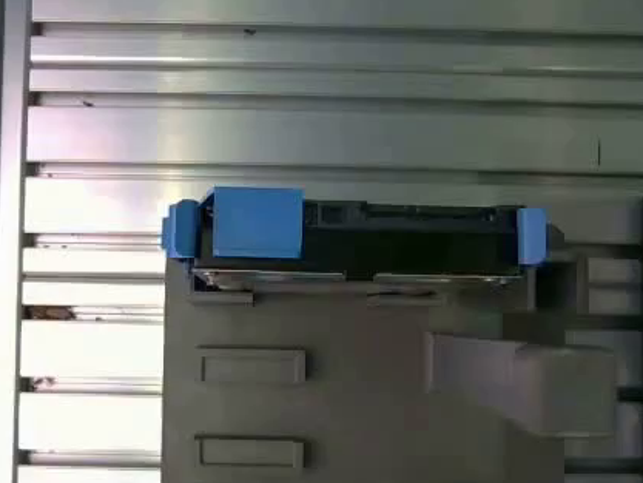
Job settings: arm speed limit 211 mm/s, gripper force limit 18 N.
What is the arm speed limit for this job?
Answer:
The arm speed limit is 211 mm/s.
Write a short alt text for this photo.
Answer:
A dark box-shaped device with blue parts at its ends sits in a grey fixture on a grooved surface.
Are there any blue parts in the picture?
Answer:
Yes, there are.
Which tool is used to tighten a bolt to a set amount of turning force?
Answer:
A torque wrench
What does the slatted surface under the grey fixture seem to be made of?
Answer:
It seems to be made of bare metal, probably aluminium.
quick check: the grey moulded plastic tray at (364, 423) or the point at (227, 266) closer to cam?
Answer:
point at (227, 266)
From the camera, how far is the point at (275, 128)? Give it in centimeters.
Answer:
34.2
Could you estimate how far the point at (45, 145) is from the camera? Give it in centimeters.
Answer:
32.6
